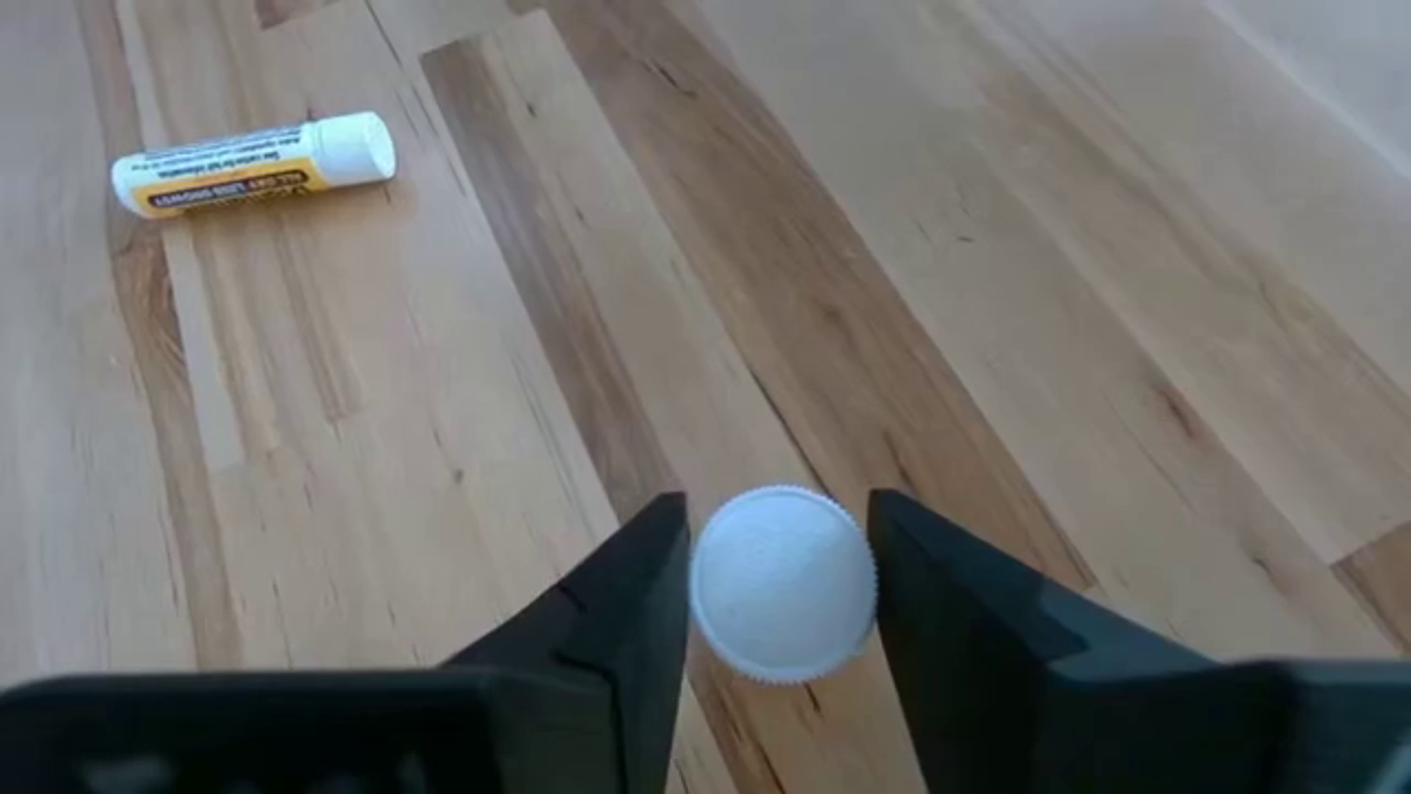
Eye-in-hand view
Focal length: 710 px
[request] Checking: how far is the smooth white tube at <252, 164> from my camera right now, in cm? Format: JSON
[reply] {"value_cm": 19.5}
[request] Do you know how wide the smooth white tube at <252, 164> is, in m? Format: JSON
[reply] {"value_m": 0.017}
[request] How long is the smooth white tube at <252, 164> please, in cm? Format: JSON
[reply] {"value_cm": 7.7}
